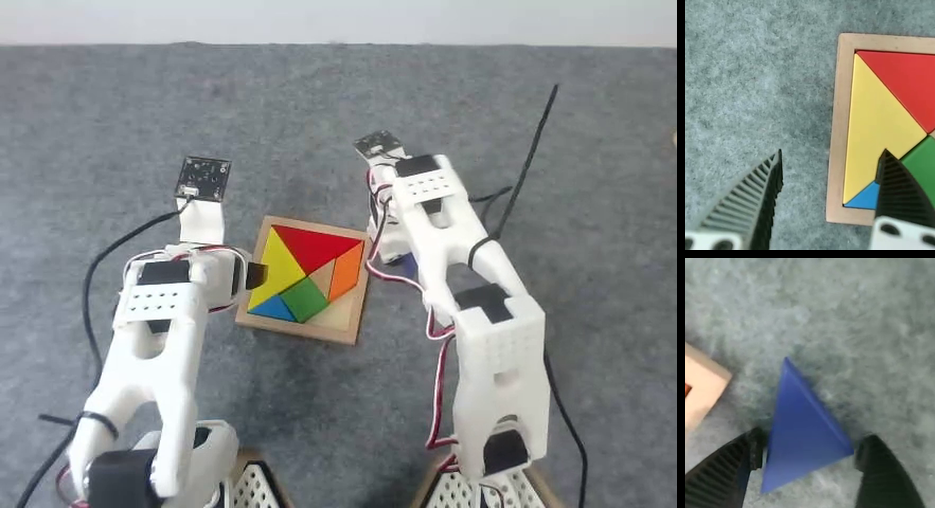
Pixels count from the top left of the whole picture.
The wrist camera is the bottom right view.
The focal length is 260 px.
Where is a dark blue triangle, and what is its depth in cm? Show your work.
Position in the image: (798, 423)
Opposite edges: (772, 424), (851, 439)
Span in the image = √((851 - 772)² + (439 - 424)²) = 80 px
Physical span ≈ 3.4 cm
Depth = focal length · physical span / span in the image = 260 · 3.4 / 80 = 11.1 cm
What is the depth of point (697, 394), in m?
0.092
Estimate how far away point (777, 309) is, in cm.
8.7
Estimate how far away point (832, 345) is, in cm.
9.3
